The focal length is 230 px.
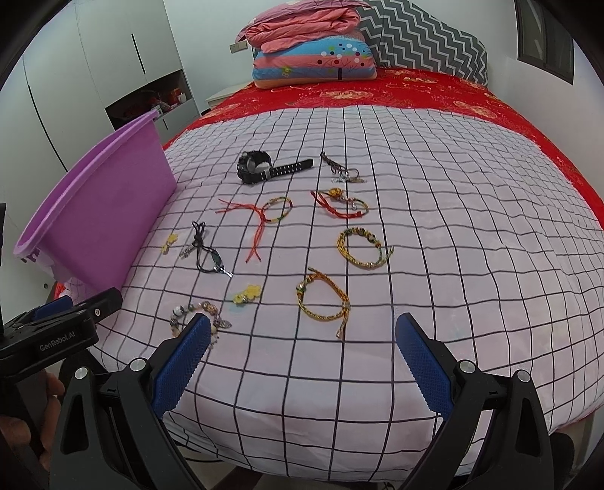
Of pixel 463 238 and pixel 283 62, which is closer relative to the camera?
pixel 463 238

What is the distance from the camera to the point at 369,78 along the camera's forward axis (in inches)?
34.88

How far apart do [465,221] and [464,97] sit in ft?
3.547

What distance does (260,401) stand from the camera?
0.181m

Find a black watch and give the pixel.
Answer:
(260,167)

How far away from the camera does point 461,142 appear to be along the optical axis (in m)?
0.423

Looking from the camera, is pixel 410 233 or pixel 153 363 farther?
pixel 410 233

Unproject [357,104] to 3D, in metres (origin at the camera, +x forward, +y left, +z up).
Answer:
(0.631, -0.178, 0.500)

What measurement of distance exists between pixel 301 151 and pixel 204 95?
2231 millimetres

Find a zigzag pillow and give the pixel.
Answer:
(339, 49)

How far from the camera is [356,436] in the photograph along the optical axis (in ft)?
0.496

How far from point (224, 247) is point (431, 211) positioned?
300 millimetres

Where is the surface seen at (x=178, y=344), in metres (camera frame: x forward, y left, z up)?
(0.079, 0.050, -0.035)

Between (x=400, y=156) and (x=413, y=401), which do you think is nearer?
(x=413, y=401)

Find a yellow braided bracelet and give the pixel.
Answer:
(324,301)

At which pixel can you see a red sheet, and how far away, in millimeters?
(434, 94), 739 millimeters

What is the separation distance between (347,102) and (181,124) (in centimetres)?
192.8

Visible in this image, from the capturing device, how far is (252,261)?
28.9 cm

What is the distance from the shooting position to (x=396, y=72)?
109.7cm

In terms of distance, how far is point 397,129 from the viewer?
481mm

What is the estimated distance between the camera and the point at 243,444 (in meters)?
0.162
